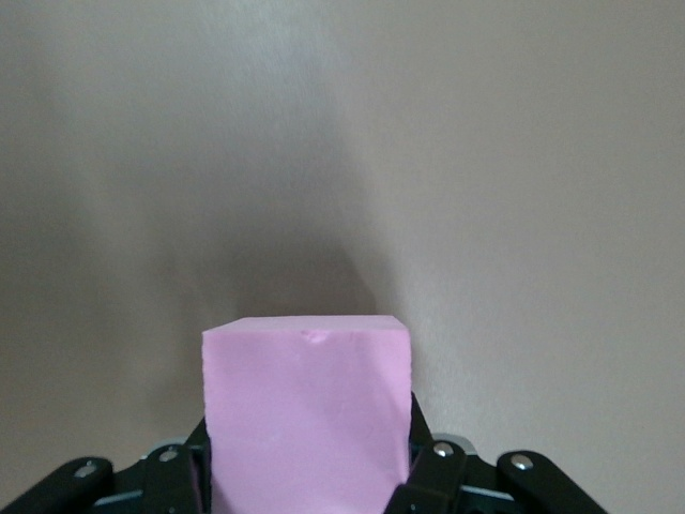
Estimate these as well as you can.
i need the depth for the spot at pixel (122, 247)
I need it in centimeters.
20.4 centimeters
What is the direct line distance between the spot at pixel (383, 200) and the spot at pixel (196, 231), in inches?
3.7 inches
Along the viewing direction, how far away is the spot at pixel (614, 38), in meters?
0.219 meters
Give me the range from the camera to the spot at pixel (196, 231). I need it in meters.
0.206 meters
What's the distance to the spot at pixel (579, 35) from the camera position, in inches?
8.6 inches
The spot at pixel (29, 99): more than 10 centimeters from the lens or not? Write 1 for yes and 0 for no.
1
